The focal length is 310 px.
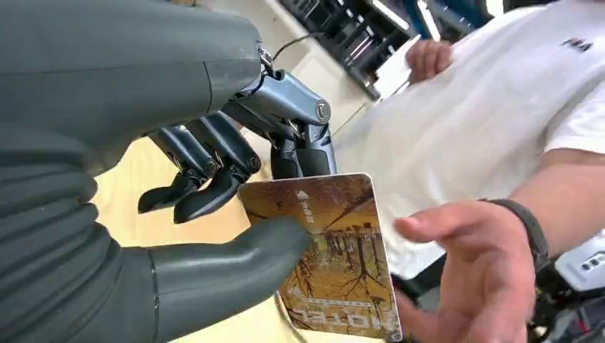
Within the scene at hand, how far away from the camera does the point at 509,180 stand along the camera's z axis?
53.1 centimetres

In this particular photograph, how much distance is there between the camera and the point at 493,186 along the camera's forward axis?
543 millimetres

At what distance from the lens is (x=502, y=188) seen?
21.14 inches
